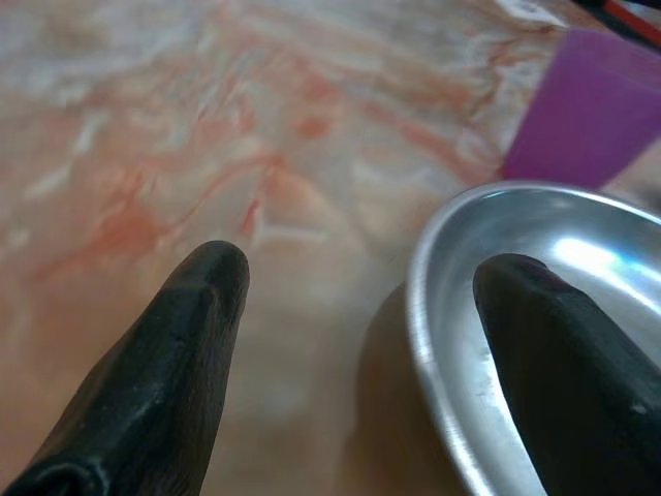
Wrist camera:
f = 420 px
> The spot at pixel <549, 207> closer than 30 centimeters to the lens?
yes
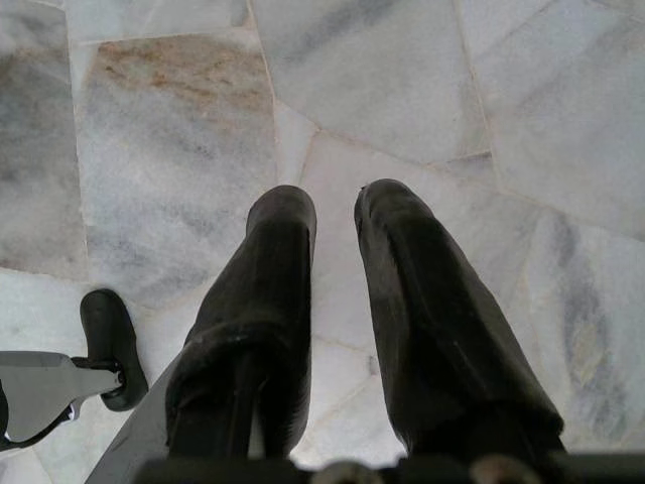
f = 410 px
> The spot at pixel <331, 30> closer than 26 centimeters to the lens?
no
